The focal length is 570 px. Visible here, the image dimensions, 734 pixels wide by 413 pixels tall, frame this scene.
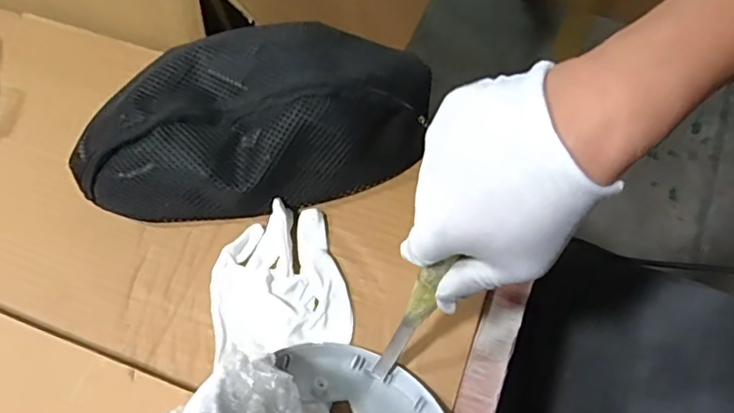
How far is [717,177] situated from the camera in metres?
1.090

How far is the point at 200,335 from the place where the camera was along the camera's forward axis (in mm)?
409

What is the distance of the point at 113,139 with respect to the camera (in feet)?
1.389

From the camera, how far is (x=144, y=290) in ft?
1.398

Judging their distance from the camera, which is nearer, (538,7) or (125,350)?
(125,350)

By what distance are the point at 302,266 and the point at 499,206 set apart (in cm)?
20.4

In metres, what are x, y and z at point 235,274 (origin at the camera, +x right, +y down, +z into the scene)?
(-0.095, 0.049, 0.417)

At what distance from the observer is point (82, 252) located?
1.457ft

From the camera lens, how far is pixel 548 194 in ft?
0.821

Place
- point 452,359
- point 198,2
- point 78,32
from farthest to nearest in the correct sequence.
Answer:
point 78,32 > point 198,2 > point 452,359

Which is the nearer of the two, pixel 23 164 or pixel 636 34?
pixel 636 34

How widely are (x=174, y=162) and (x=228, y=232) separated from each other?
6.7cm

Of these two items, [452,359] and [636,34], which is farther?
[452,359]

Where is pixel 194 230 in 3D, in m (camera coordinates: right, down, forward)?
(-0.133, 0.019, 0.444)

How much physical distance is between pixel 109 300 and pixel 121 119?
0.133 meters

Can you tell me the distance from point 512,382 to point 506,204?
348 mm

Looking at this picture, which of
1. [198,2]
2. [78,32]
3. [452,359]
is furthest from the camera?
[78,32]

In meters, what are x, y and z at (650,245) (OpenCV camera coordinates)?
(0.565, 0.077, 1.099)

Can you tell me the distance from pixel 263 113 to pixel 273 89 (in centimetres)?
1.9

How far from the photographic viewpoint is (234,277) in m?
0.416

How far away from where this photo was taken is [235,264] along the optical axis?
41.9cm

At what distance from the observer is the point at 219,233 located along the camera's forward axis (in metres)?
0.444

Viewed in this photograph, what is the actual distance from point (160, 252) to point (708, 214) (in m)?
1.062
